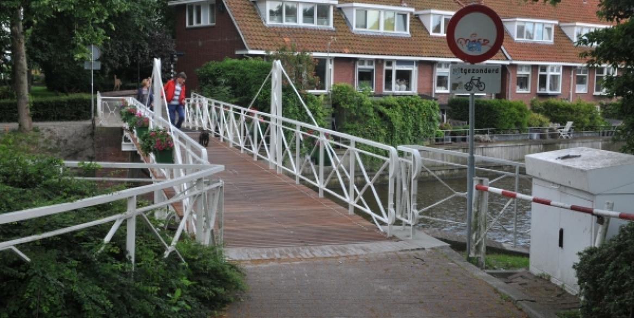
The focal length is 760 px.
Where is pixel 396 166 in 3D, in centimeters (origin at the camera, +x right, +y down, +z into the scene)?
(100, 9, 945)

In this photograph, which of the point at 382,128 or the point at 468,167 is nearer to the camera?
the point at 468,167

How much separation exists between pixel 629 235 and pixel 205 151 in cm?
535

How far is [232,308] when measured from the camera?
6.15 metres

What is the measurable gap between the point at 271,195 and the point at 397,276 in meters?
5.32

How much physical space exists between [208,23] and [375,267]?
30149mm

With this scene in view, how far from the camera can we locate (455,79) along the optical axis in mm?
8438

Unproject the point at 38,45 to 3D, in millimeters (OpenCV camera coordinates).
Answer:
(-12516, -5104, 33938)

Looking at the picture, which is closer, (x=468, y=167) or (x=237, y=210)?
(x=468, y=167)

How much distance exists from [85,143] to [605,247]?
970 inches

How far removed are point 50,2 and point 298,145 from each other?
43.8ft

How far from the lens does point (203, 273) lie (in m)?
6.24

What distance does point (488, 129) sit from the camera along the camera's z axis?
36.2m

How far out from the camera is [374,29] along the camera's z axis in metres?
38.2

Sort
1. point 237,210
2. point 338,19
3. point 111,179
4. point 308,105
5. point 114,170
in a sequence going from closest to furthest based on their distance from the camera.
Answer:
point 111,179
point 237,210
point 114,170
point 308,105
point 338,19

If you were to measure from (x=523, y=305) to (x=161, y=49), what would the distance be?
1334 inches

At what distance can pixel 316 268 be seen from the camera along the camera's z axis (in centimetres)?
764

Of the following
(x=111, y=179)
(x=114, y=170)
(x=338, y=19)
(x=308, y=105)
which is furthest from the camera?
(x=338, y=19)

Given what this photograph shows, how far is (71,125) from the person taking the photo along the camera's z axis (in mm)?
28578

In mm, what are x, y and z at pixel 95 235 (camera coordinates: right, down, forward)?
(-1562, 538, 5340)

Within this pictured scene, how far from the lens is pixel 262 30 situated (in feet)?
112

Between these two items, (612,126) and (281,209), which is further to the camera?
(612,126)

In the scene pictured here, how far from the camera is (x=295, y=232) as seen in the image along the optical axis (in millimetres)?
9617
